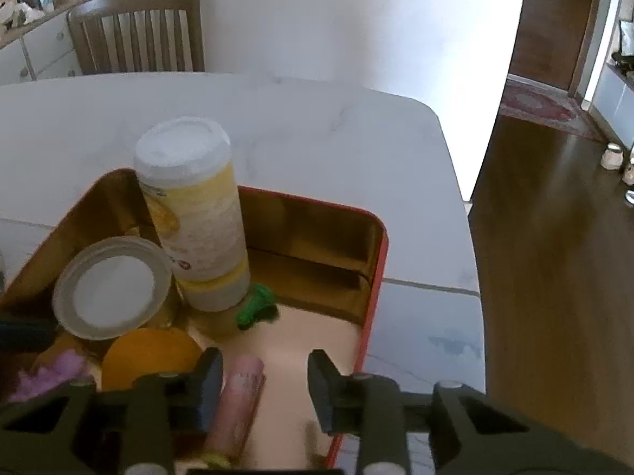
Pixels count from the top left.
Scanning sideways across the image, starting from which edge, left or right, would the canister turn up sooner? left
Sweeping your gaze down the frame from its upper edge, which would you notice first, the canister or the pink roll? the canister
